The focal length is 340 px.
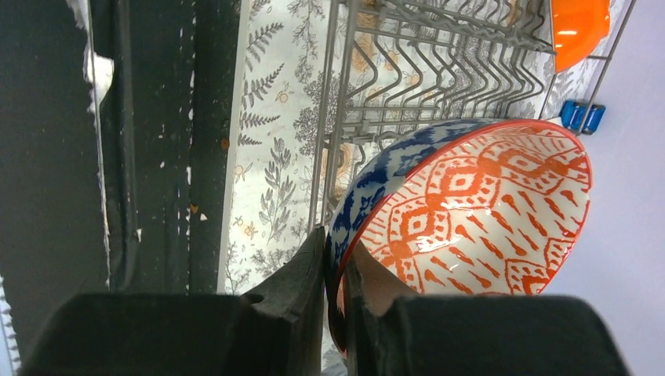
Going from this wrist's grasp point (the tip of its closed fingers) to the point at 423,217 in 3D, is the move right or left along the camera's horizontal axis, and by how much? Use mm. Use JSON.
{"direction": "right", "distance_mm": 46}

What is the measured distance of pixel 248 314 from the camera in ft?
0.107

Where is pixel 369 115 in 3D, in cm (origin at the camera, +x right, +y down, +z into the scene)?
(3.6, -8.0, 35.6)

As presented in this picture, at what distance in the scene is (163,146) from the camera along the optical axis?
0.248 metres

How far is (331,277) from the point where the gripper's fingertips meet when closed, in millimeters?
46

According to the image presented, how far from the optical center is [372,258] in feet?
0.335

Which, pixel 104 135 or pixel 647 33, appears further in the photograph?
pixel 647 33

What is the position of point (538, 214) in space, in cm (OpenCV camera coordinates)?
(9.6, 1.1, 16.0)

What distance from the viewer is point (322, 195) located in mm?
362

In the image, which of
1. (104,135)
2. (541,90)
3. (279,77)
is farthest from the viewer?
(541,90)

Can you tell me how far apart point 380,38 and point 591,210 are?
2.046 feet

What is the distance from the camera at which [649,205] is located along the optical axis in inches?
24.08

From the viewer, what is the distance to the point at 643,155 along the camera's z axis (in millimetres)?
613

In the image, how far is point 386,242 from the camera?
170mm

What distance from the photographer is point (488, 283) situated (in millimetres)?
172

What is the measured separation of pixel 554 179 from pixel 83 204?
0.925 feet

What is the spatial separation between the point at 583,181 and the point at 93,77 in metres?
0.271

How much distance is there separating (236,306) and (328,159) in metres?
0.318

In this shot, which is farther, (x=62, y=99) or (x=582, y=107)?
(x=582, y=107)

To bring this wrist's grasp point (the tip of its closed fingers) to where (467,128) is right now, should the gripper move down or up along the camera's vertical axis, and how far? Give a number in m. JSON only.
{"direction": "up", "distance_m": 0.040}

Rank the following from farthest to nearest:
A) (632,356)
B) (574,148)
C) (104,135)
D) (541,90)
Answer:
(632,356)
(541,90)
(104,135)
(574,148)

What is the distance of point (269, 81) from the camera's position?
278 mm

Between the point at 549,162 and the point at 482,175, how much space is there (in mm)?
27

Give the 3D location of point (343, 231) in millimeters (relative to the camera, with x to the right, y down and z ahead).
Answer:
(2, 13, 111)

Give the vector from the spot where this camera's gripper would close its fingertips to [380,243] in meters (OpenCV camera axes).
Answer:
(0.023, 0.007, 0.019)

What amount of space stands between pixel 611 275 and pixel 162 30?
83.9cm

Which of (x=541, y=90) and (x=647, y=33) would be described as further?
(x=647, y=33)
